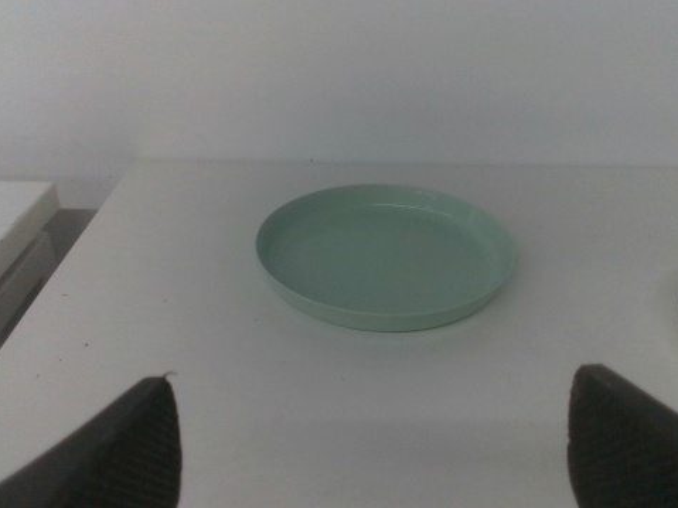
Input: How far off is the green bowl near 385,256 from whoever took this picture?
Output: The camera is 0.477 m from the green bowl near 385,256.
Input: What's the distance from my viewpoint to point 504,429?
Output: Roughly 0.335 m.
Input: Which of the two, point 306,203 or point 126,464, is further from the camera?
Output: Point 306,203 lies farther out.
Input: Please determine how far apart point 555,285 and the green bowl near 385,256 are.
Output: Straight line: 0.123 m.
